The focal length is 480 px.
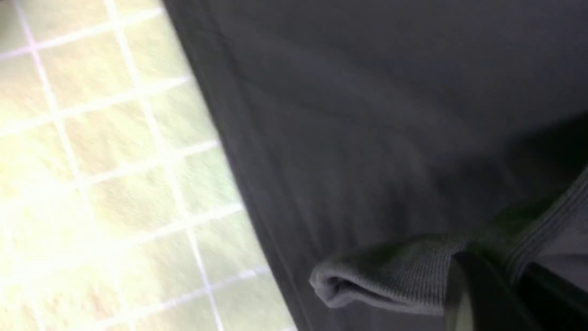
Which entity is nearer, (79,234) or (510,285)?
(510,285)

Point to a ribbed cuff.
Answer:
(394, 281)

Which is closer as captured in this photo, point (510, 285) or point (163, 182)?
point (510, 285)

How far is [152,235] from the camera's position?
0.909ft

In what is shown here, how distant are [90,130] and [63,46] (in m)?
0.048

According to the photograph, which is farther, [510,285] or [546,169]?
[546,169]

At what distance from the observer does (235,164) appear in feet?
0.914

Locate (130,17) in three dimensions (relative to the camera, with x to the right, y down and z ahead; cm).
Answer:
(-9.0, -8.2, 27.3)

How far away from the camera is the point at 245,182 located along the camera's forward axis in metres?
0.279

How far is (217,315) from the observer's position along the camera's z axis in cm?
28.1

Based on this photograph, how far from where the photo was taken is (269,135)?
0.905 ft

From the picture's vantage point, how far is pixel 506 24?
283 millimetres

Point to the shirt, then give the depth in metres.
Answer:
[394, 99], 0.278 metres

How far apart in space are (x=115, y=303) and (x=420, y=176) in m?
0.187

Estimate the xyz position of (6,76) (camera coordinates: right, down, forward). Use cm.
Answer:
(-15.5, -4.8, 26.8)

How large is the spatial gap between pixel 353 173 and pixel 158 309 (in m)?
0.135

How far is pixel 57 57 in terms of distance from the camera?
10.65 inches

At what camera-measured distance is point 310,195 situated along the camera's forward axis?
0.277 meters
